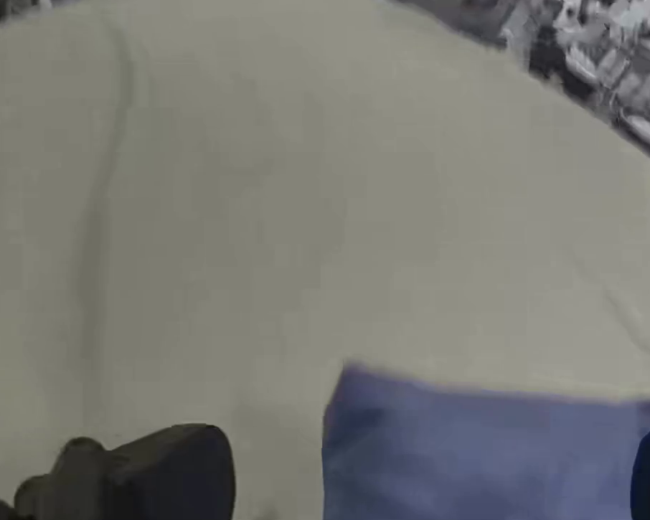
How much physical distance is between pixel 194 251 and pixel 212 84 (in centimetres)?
21.3

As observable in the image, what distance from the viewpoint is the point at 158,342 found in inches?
7.57

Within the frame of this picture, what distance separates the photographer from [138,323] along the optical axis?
19.6cm

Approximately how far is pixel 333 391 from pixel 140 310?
0.349 feet

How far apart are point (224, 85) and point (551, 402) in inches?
15.31

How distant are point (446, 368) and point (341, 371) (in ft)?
0.22

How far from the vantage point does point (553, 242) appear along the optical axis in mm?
367

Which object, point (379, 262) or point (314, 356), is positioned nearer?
point (314, 356)

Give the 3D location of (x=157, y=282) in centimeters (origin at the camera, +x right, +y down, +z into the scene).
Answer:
(-9.2, 1.2, 21.5)

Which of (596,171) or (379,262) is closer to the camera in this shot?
(379,262)

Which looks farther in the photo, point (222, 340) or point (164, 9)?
point (164, 9)

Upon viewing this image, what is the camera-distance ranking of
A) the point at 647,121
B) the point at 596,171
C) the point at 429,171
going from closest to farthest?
1. the point at 429,171
2. the point at 596,171
3. the point at 647,121

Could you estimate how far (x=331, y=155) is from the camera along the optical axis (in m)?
0.35

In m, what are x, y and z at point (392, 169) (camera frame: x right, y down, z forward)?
(0.060, -0.083, 0.363)

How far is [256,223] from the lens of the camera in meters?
0.27

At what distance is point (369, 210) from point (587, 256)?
0.834 ft

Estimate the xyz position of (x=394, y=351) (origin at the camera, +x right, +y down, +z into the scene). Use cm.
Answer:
(3.9, 5.3, 23.0)

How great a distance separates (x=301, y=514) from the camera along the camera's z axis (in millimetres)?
157

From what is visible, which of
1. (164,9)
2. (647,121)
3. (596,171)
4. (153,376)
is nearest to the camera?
(153,376)

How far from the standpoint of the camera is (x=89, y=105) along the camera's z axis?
29.5cm

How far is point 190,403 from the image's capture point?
0.583 feet

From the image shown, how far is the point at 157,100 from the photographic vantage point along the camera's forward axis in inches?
12.89

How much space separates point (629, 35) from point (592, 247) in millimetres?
3556
